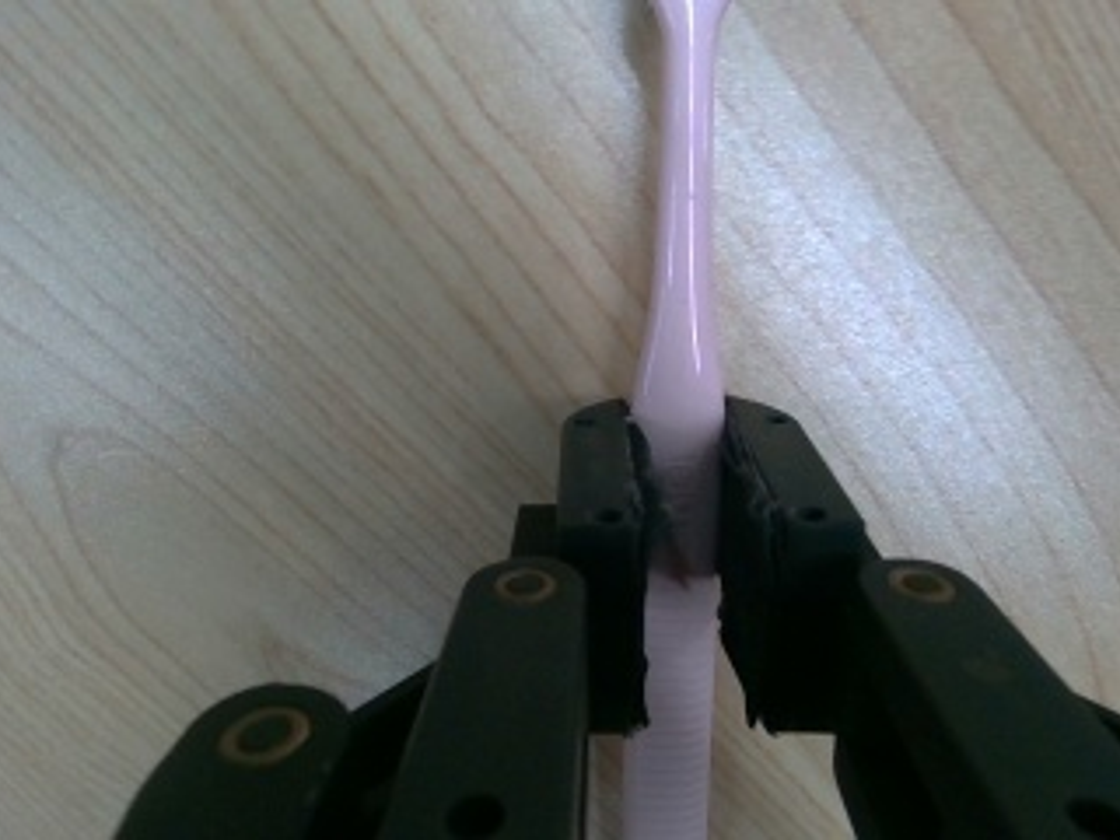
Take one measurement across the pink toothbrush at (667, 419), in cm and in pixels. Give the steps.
Physical span: about 1.1 cm
Edges: (631, 418), (722, 421)
Span in the image = sqrt((722 - 631)^2 + (421 - 418)^2) = 91 px
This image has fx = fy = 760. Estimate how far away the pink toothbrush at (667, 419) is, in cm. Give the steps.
Distance = focal length * physical span / span in the image = 760 * 1.1 / 91 = 9.2 cm
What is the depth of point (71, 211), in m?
0.10
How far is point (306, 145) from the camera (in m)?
0.10
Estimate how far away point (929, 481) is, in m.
0.11
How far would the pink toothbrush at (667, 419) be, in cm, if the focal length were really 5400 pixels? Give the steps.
Distance = focal length * physical span / span in the image = 5400 * 1.1 / 91 = 65.3 cm
